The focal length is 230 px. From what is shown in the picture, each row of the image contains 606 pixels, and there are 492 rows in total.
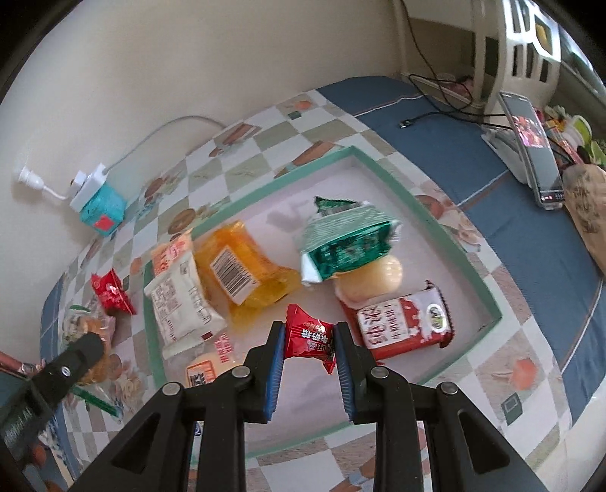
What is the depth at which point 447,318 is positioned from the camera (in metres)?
0.14

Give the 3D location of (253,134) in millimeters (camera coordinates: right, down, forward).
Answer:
(-94, -231, 353)

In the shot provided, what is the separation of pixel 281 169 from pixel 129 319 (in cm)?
29.8

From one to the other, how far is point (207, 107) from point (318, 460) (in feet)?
1.80

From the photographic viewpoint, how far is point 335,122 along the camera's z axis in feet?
1.02

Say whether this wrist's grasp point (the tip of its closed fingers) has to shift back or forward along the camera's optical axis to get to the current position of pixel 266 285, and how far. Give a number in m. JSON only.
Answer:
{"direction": "forward", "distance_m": 0.049}

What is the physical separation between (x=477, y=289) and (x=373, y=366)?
0.13m

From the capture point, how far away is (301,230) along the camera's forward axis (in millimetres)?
237

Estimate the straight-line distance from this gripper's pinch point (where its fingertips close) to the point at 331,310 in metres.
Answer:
0.07

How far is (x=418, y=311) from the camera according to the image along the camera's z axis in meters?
0.15

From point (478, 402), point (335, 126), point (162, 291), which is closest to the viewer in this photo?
point (478, 402)

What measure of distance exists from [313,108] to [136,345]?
46.2cm

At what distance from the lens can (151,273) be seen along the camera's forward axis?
0.801 ft

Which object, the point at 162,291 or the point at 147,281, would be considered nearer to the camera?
the point at 162,291

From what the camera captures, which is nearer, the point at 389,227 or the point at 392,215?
the point at 389,227

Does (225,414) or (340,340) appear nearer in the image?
(225,414)

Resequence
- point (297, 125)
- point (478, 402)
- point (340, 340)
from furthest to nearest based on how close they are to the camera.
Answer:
point (297, 125) > point (478, 402) > point (340, 340)

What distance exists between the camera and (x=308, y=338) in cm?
11.5

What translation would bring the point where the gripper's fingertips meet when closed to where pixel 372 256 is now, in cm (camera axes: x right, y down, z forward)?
(4.1, -4.3, 1.7)

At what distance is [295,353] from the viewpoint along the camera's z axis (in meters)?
0.11

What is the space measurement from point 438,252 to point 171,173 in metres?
0.46

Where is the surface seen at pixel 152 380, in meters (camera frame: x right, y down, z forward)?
(-0.182, 0.134, 0.205)

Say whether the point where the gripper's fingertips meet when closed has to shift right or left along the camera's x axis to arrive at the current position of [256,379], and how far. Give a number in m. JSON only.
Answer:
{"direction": "left", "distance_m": 0.019}

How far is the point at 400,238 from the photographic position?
20.6cm

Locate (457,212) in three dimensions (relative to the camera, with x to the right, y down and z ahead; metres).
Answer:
(0.158, -0.057, 0.203)

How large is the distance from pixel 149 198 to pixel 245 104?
0.27m

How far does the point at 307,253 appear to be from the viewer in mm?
142
